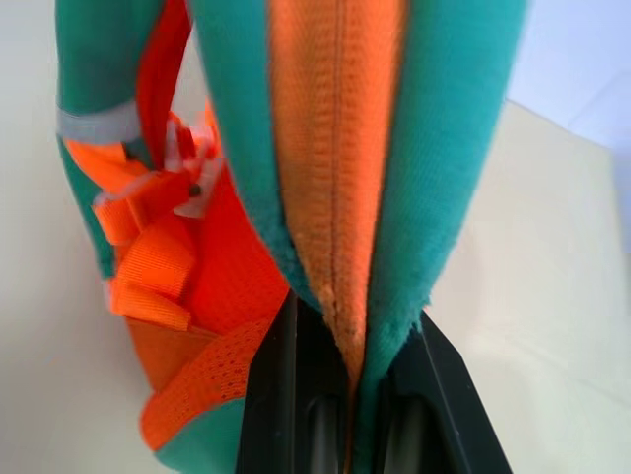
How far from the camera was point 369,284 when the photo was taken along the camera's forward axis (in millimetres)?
60

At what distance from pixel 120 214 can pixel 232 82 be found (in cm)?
10.1

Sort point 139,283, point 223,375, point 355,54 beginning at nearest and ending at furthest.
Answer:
point 355,54 < point 223,375 < point 139,283

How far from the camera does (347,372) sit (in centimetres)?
6.3

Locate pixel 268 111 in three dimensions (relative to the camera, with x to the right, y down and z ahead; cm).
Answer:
(-0.6, -1.9, 6.0)

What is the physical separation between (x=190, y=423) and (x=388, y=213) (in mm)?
91

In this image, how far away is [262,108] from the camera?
0.198 ft

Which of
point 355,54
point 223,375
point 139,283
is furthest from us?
point 139,283

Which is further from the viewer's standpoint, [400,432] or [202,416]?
[202,416]

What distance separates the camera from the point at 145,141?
5.78 inches

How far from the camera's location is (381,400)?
6.3cm

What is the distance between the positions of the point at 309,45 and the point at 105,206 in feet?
0.370

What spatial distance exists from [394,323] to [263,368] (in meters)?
0.022

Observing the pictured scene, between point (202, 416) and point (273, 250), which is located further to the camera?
point (202, 416)

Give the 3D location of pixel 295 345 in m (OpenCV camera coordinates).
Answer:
(-0.002, 0.017, 0.062)

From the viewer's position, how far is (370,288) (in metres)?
0.060

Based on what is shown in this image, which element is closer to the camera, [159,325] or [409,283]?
[409,283]

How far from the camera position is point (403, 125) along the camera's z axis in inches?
2.21

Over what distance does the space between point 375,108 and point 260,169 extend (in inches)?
0.78

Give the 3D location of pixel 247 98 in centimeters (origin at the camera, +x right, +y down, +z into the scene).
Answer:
(-1.0, -2.1, 6.1)

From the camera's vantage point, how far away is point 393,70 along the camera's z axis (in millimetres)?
55

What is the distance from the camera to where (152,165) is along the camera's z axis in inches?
6.05
